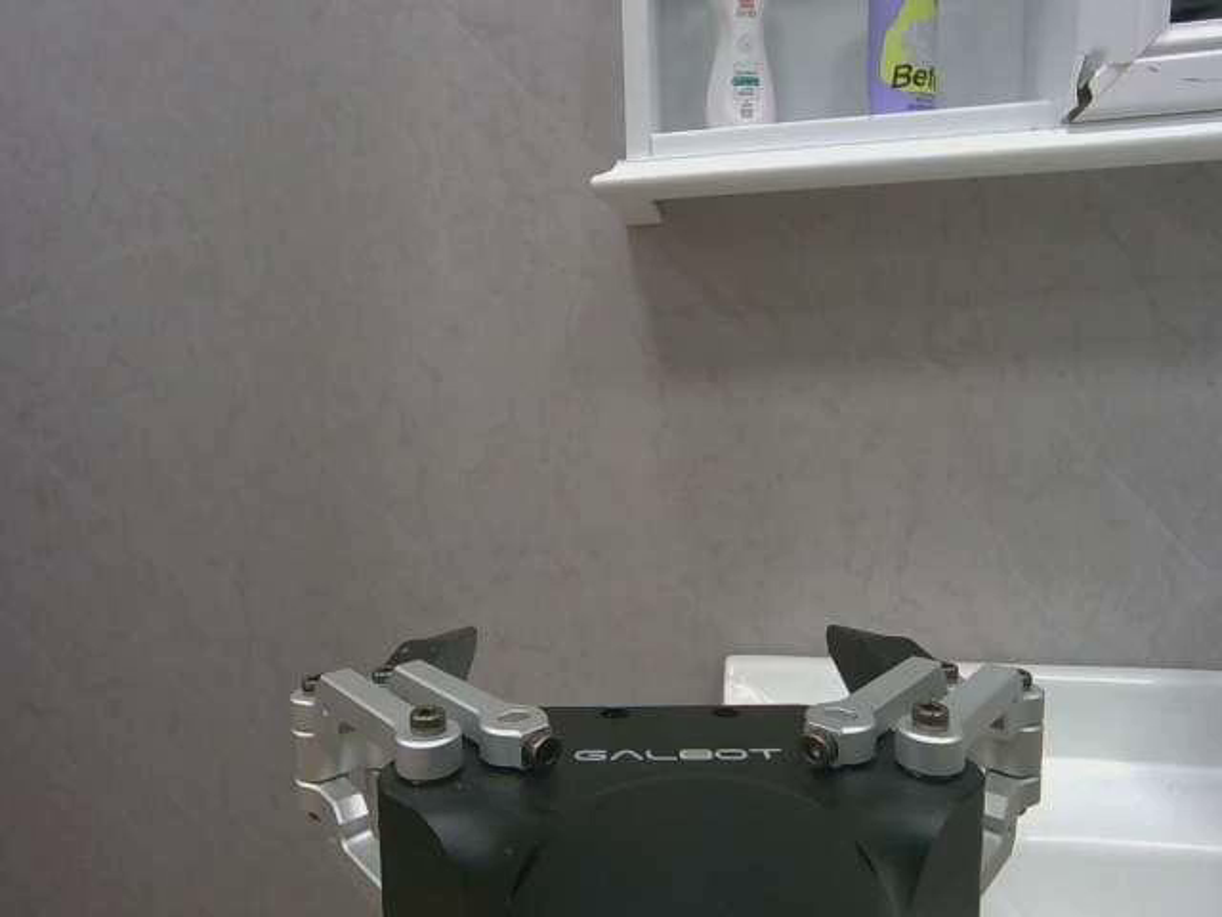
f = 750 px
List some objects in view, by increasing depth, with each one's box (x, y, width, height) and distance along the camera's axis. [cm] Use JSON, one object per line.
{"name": "purple bottle", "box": [869, 0, 70, 115], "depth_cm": 48.8}
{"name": "white sink", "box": [724, 655, 498, 262], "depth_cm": 50.8}
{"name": "white plastic bottle", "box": [706, 0, 71, 126], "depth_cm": 51.7}
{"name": "white wall cabinet", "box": [592, 0, 630, 224], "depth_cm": 52.4}

